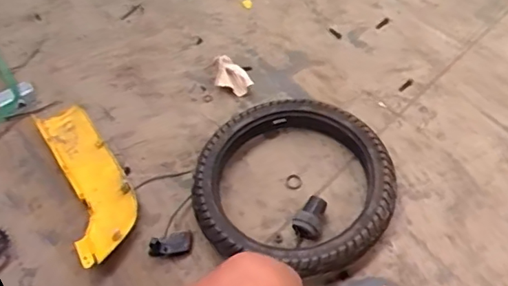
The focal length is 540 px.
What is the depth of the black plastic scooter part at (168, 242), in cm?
97.5
